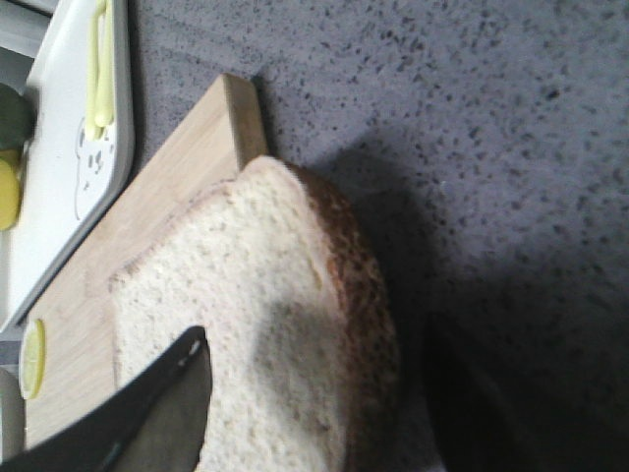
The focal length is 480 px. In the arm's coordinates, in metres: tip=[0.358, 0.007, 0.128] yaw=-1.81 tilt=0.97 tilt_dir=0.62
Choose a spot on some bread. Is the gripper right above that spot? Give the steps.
Bread: pixel (267, 265)
Where the gripper would land: (323, 357)
Error right in the picture ≈ -0.020 m
Error up in the picture ≈ 0.025 m
Picture right, in the arm's axes = (cos(yaw), sin(yaw)) = (cos(-1.81), sin(-1.81)) = (-0.237, -0.972)
Picture up, in the arm's axes = (-sin(yaw), cos(yaw)) = (0.972, -0.237)
Move = error right × picture right + error up × picture up = -0.020 × (-0.237, -0.972) + 0.025 × (0.972, -0.237) = (0.029, 0.014) m
New position = tip + move = (0.358, 0.007) + (0.029, 0.014) = (0.387, 0.021) m
Distance to move = √(0.029² + 0.014²) = 0.032 m
Lined up (within 0.02 m)? 0.032 ≥ 0.02, so no
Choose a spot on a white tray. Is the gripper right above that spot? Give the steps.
White tray: pixel (73, 177)
Where the gripper would land: (323, 357)
Error right in the picture ≈ -0.330 m
Error up in the picture ≈ 0.135 m
Picture right, in the arm's axes = (cos(yaw), sin(yaw)) = (cos(-1.81), sin(-1.81)) = (-0.237, -0.972)
Picture up, in the arm's axes = (-sin(yaw), cos(yaw)) = (0.972, -0.237)
Move = error right × picture right + error up × picture up = -0.330 × (-0.237, -0.972) + 0.135 × (0.972, -0.237) = (0.209, 0.289) m
New position = tip + move = (0.358, 0.007) + (0.209, 0.289) = (0.567, 0.296) m
Distance to move = √(0.209² + 0.289²) = 0.357 m
Lined up (within 0.02 m)? 0.357 ≥ 0.02, so no
